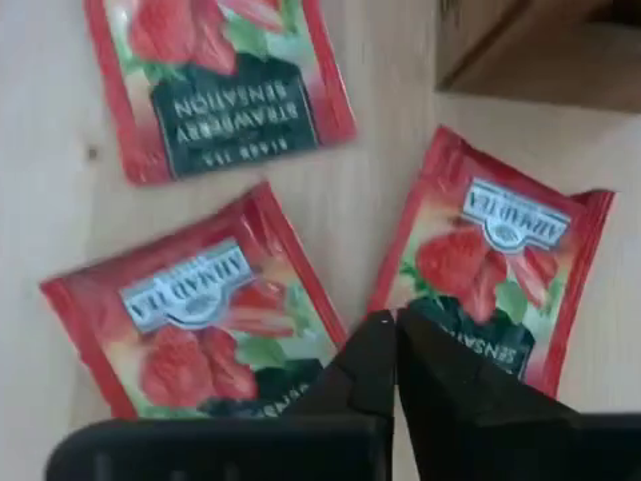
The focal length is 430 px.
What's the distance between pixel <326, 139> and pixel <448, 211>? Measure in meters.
0.042 m
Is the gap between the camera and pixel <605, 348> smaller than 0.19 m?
Yes
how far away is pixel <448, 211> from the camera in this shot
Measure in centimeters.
12.5 cm
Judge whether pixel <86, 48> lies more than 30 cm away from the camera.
No
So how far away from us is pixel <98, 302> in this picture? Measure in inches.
4.6 in
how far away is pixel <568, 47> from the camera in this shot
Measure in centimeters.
10.5 cm
